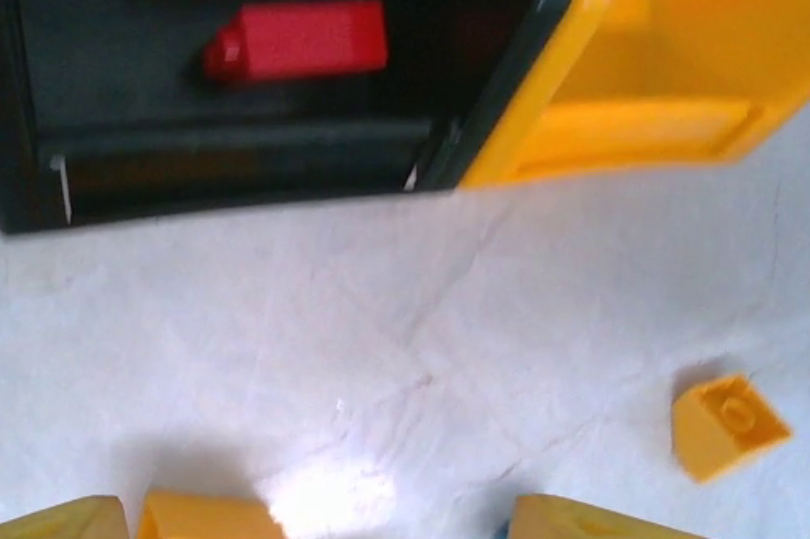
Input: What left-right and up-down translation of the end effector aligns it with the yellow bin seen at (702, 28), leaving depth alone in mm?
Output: 136 mm to the right; 56 mm up.
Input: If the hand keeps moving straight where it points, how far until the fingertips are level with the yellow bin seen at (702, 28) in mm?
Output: 172 mm.
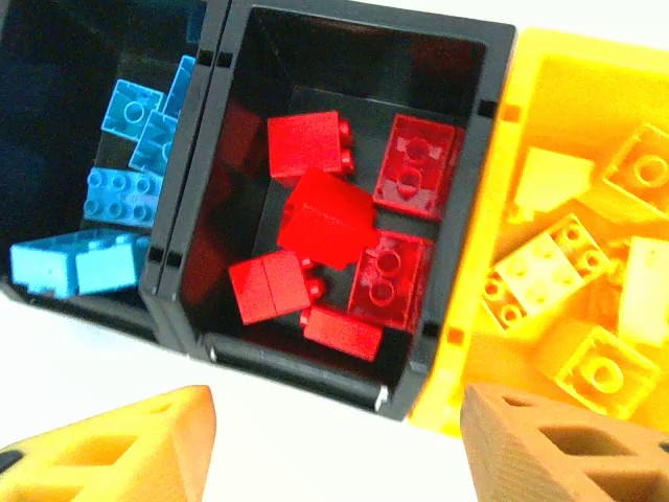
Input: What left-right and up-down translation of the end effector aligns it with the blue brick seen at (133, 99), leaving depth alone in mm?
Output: 123 mm to the left; 46 mm up.
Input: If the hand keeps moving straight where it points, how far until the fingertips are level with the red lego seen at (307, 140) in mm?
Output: 151 mm.
